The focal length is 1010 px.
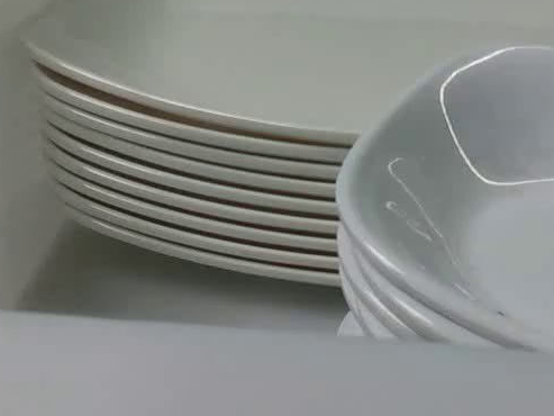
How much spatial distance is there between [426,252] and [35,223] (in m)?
0.200

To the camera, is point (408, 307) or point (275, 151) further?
point (275, 151)

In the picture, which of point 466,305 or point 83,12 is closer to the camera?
point 466,305

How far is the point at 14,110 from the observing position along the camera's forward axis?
1.310 feet

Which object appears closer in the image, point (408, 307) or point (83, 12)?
point (408, 307)

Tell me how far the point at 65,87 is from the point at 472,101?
159mm

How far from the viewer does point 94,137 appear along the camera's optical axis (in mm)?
381

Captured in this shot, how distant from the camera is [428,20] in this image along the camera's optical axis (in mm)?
441

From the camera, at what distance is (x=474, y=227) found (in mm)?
291

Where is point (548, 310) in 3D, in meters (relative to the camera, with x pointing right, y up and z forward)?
(0.069, -0.026, 0.259)

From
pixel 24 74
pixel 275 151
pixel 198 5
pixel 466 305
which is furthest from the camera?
pixel 198 5

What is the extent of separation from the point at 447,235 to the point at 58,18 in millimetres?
215

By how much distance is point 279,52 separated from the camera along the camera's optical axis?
0.433 m

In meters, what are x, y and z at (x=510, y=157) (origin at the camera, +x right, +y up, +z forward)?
(0.071, 0.015, 0.306)

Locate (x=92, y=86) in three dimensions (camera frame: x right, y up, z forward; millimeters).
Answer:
(-68, 45, 373)

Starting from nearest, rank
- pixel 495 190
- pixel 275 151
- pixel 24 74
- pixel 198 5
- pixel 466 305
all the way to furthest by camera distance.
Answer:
pixel 466 305 → pixel 495 190 → pixel 275 151 → pixel 24 74 → pixel 198 5

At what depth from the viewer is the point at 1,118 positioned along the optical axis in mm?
390

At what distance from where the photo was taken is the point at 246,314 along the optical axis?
0.389m

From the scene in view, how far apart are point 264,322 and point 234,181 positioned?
2.25 inches

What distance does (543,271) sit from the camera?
27.5cm

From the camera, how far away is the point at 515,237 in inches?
11.34

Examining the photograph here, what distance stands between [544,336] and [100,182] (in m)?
0.209
